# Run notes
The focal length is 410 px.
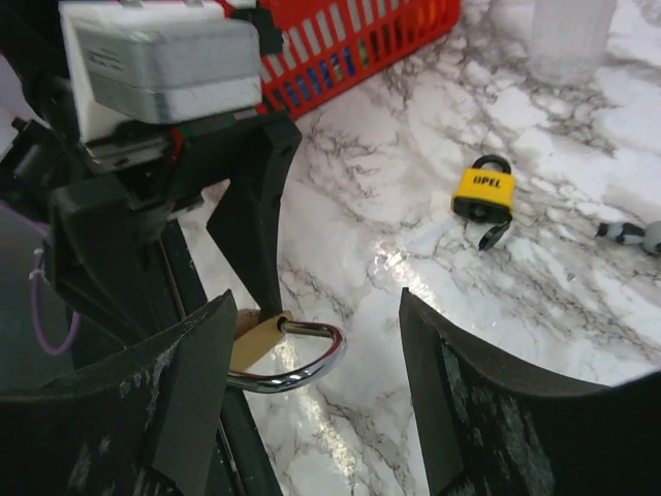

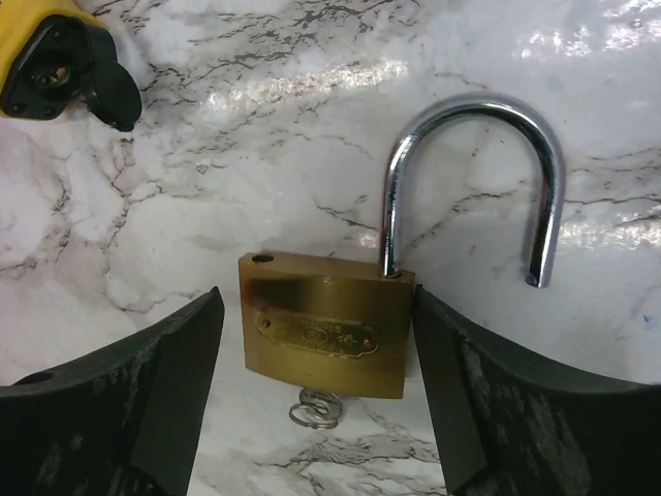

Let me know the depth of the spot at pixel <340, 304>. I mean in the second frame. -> Along the camera's viewing axis, the spot at pixel <340, 304> is 14.1 cm out.
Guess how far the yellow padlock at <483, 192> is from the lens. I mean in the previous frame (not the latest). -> From the look of it, the yellow padlock at <483, 192> is 33.1 cm from the camera.
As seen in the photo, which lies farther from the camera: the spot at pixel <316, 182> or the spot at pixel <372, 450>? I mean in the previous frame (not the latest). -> Between the spot at pixel <372, 450> and the spot at pixel <316, 182>, the one that lies farther from the camera is the spot at pixel <316, 182>.
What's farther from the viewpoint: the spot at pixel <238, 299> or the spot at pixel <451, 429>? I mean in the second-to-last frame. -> Checking the spot at pixel <238, 299> against the spot at pixel <451, 429>, the farther from the camera turns out to be the spot at pixel <238, 299>.
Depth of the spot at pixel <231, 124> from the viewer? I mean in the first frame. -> The camera is separated from the spot at pixel <231, 124> by 17.8 cm.
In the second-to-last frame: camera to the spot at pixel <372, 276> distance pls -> The picture puts the spot at pixel <372, 276> at a depth of 36.2 cm.
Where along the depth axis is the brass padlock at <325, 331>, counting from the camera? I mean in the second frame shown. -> The depth of the brass padlock at <325, 331> is 14.6 cm.
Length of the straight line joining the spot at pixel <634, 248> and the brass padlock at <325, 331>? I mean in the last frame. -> The spot at pixel <634, 248> and the brass padlock at <325, 331> sit about 10.3 cm from each other.
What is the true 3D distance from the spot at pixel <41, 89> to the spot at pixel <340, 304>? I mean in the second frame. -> The vector from the spot at pixel <41, 89> to the spot at pixel <340, 304> has a length of 13.7 cm.
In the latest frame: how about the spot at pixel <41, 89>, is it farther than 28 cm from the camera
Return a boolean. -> false
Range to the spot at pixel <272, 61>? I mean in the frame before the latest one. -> The range from the camera to the spot at pixel <272, 61> is 40.6 cm.
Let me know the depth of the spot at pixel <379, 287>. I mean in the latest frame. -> The camera sees the spot at pixel <379, 287> at a depth of 13.8 cm.
